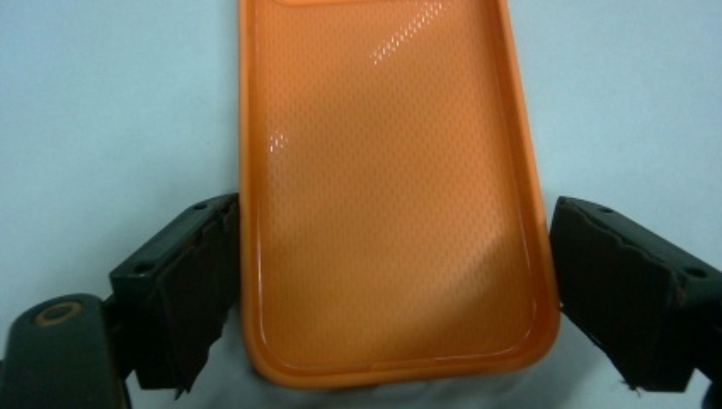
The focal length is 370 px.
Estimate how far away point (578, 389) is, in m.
0.09
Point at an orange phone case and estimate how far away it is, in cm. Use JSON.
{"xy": [399, 290], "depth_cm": 8.8}
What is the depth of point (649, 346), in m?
0.06
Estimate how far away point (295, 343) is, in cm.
8.6
